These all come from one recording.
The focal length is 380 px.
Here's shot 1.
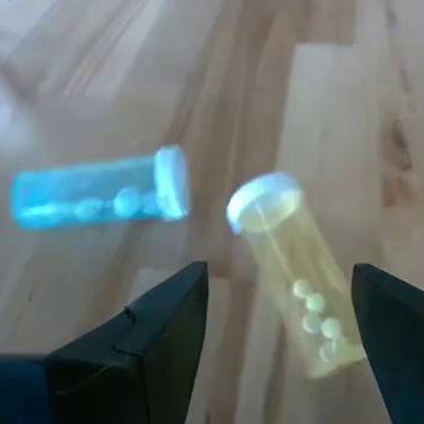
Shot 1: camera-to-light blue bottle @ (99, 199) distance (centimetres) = 14.7
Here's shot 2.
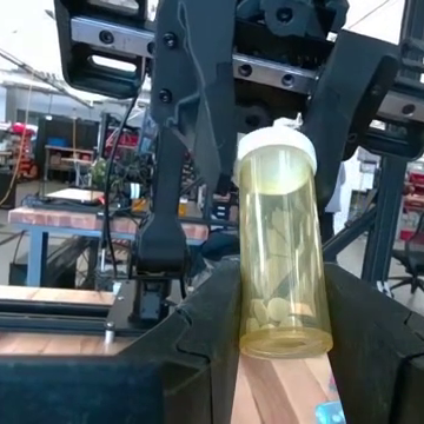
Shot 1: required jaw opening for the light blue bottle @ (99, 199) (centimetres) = 2.4
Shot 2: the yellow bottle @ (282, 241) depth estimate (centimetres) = 9.9
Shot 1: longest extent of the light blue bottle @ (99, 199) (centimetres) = 6.7
